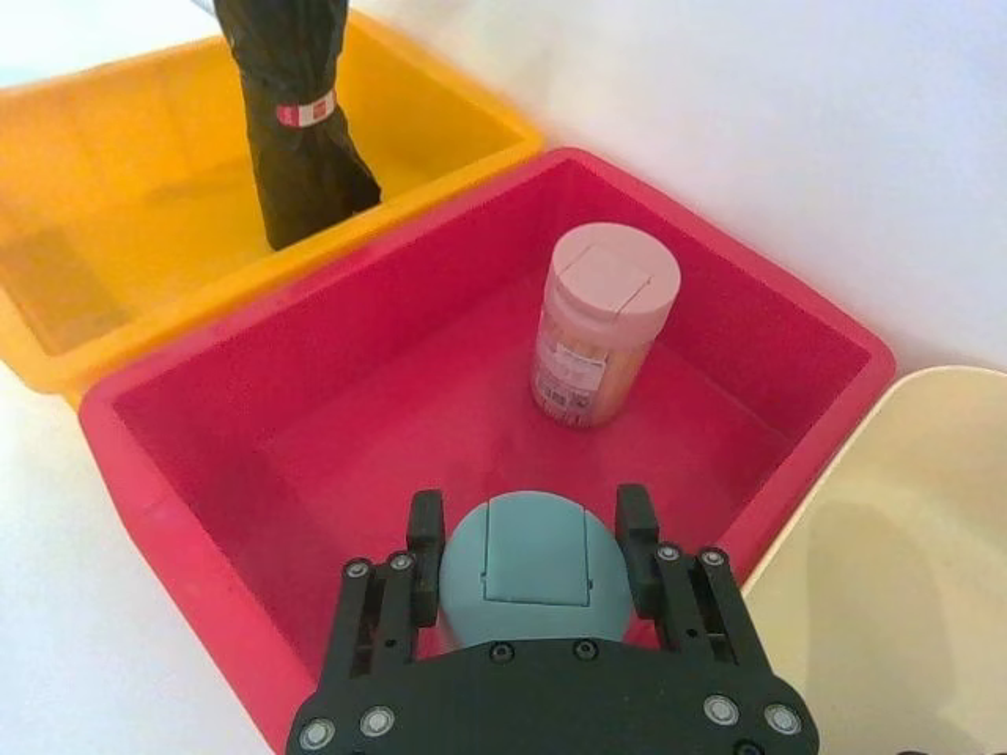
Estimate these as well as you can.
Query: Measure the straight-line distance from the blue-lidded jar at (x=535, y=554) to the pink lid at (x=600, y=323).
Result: ~10.3cm
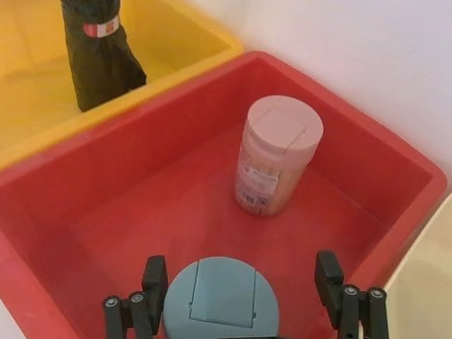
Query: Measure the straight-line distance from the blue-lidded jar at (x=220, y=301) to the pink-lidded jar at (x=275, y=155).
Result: ~10.2cm
